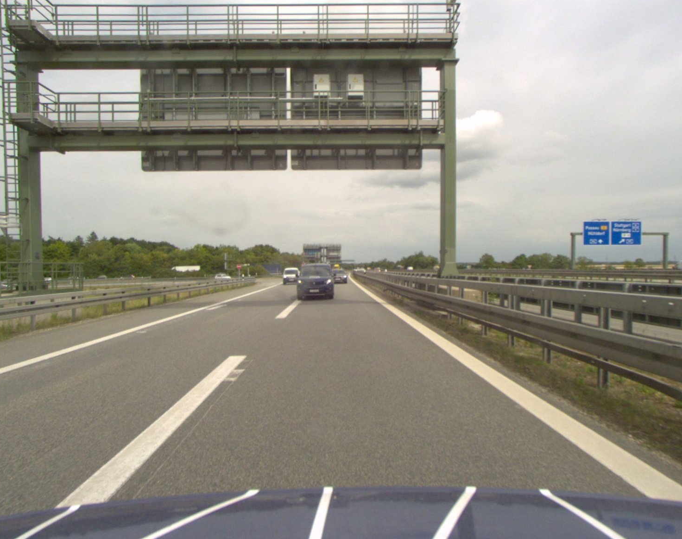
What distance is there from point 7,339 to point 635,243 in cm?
8422

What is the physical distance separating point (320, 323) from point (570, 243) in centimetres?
7183

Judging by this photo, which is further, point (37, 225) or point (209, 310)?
point (209, 310)

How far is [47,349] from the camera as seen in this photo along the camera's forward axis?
9.38 meters

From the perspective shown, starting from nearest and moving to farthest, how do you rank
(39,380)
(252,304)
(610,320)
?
(610,320), (39,380), (252,304)

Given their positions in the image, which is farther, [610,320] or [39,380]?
[39,380]

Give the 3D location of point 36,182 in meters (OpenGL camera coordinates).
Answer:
(-10.68, 3.03, -14.51)

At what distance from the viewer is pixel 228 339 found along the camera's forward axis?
33.4 feet

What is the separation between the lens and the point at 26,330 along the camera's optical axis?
42.0 feet

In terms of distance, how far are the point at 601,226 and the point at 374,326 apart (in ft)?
242

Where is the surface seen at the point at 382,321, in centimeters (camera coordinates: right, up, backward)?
(123, -156, -1261)

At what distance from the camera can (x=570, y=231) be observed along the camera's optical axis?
237 ft

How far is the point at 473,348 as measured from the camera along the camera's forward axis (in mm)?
8277

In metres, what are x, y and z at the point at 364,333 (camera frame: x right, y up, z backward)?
(0.57, -1.59, -10.43)

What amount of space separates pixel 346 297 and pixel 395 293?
8.83ft

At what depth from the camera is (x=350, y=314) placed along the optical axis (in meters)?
14.6

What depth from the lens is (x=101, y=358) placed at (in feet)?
26.7

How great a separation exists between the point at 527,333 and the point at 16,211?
15.7 meters

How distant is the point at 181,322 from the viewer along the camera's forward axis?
13.6 meters

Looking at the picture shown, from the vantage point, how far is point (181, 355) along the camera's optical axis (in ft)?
27.3

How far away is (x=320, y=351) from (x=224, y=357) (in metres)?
1.87

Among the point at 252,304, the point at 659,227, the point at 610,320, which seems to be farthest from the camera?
the point at 659,227

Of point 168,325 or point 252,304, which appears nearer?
point 168,325
